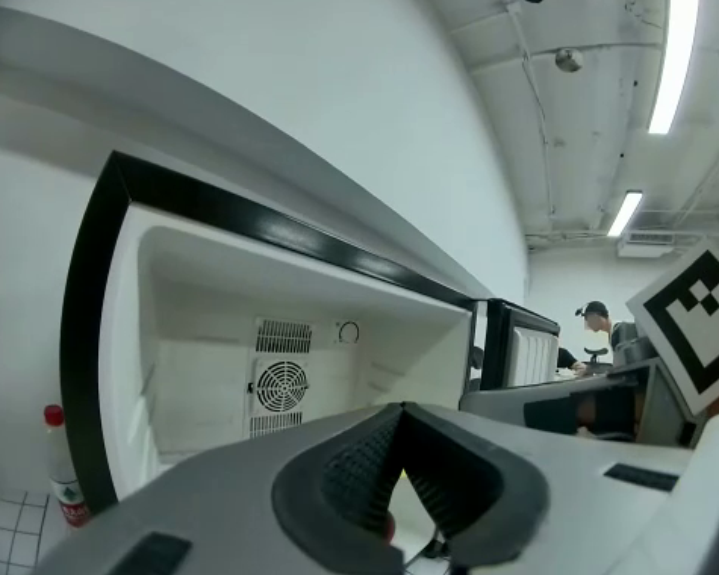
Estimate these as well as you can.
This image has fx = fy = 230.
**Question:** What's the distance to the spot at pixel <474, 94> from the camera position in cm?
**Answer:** 127.7 centimetres

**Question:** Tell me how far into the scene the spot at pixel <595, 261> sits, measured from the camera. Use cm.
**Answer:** 298.5 centimetres

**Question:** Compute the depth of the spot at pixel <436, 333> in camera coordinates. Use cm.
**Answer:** 34.3 centimetres

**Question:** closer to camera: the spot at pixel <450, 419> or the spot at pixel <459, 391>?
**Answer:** the spot at pixel <450, 419>

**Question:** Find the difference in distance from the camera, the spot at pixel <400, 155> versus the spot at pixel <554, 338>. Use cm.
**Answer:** 13.4 centimetres

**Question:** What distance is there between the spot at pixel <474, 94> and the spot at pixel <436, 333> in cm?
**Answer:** 192.2 centimetres

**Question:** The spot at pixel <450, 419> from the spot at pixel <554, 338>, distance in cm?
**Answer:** 61.1 centimetres

